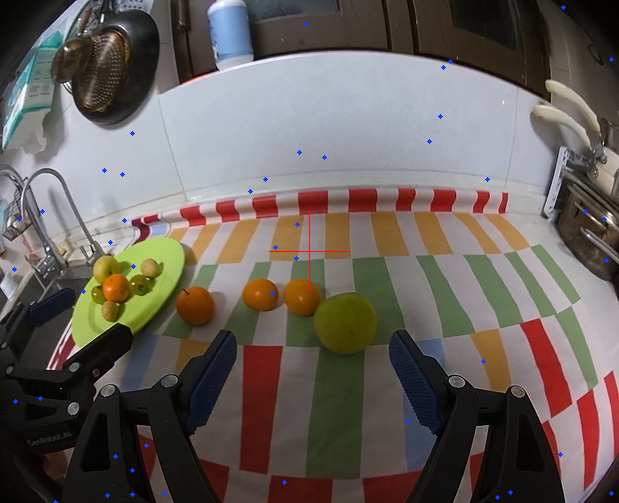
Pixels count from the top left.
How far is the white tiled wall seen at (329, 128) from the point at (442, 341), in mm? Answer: 301 mm
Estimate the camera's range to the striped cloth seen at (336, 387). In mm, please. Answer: 166 mm
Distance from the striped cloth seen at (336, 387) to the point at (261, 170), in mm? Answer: 315 mm
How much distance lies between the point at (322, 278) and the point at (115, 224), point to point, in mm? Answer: 483 mm
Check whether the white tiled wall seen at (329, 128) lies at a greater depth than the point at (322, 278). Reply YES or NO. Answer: YES
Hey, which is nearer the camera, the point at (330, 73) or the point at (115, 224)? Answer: the point at (330, 73)
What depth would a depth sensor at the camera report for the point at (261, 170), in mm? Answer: 343 mm
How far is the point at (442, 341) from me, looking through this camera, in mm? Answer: 182 mm
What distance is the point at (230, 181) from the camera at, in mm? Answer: 356 mm
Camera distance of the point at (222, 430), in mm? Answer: 141 mm
